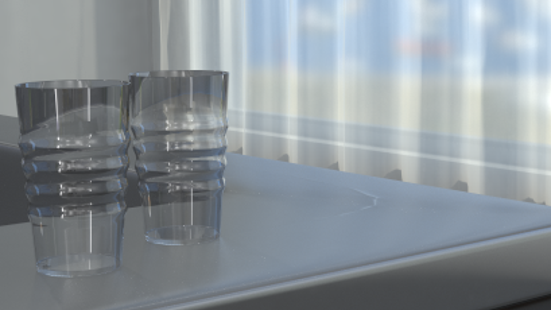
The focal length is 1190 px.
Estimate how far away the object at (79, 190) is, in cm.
76.2
